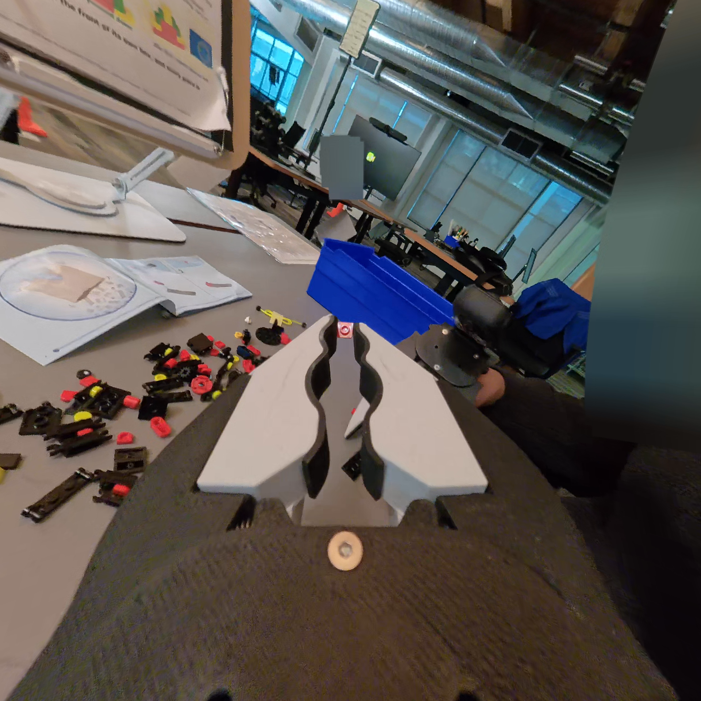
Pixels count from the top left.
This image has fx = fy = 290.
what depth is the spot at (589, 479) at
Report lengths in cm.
It's about 35.2 centimetres away.
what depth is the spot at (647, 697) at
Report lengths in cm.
It's about 3.9 centimetres away.
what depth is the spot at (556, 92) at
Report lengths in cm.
It's about 342.9 centimetres away.
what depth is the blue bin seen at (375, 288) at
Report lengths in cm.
It's about 46.0 centimetres away.
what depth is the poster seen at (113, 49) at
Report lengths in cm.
It's about 27.0 centimetres away.
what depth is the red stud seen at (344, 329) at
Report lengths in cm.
It's about 14.1 centimetres away.
